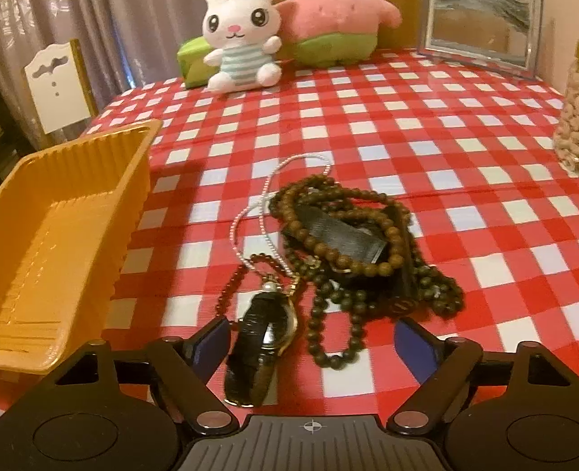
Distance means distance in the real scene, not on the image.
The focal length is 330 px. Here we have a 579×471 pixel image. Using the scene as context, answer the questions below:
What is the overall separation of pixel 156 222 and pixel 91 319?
130mm

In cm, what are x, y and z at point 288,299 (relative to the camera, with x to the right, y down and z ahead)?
(-0.1, 3.8, 19.8)

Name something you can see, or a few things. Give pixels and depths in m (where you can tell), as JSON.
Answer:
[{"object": "bench", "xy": [469, 147], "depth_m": 0.310}, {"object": "wristwatch", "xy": [263, 336], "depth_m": 0.172}, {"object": "brown bead necklaces", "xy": [344, 261]}, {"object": "thin white bead chain", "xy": [268, 201]}]

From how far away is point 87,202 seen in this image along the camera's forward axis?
34.0 centimetres

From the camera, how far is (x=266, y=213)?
0.933ft

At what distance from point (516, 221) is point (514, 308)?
8.7 cm

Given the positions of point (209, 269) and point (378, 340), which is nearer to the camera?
point (378, 340)

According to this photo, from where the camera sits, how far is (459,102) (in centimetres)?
38.8

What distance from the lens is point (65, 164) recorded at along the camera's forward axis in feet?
1.05

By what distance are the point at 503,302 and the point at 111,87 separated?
5.838 feet

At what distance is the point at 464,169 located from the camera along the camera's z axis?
11.25 inches

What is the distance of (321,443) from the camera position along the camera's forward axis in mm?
51

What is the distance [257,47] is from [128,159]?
0.874 ft

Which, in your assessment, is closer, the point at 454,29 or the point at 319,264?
the point at 319,264

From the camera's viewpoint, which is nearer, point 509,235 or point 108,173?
point 509,235

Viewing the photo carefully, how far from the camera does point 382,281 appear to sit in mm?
188

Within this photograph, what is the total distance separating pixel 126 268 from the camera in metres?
0.27

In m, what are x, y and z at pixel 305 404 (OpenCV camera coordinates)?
(0.008, 0.091, 0.166)
